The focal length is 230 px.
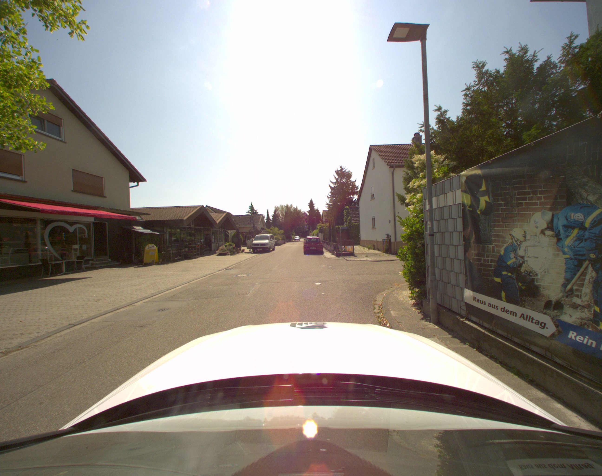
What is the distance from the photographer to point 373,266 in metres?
11.0

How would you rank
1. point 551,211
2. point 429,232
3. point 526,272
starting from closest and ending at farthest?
point 551,211
point 526,272
point 429,232

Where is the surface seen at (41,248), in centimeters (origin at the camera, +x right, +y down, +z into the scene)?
(-1548, 69, 1320)

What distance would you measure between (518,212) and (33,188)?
17.6 metres

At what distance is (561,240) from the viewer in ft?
6.44

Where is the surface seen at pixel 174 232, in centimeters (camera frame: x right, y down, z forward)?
(-1353, -40, 2323)

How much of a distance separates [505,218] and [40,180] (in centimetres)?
1779

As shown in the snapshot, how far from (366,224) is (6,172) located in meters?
23.8

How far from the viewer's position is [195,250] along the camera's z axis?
22.5 m

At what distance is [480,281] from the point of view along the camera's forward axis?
2.84 metres

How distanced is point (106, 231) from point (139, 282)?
8533 millimetres

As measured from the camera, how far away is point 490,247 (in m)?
2.70

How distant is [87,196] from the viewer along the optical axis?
44.3 feet

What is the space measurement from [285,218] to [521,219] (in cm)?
6451

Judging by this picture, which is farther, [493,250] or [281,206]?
[281,206]

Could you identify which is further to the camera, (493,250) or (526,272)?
(493,250)

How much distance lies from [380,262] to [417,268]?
7858 millimetres

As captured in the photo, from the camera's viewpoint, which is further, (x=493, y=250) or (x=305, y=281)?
(x=305, y=281)

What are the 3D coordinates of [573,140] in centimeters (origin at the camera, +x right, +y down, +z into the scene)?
(218, -77, 183)

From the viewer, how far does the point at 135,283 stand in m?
8.96

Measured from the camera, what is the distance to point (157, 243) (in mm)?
17137

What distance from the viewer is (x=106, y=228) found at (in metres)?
14.7

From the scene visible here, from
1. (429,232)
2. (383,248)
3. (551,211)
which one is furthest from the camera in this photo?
(383,248)
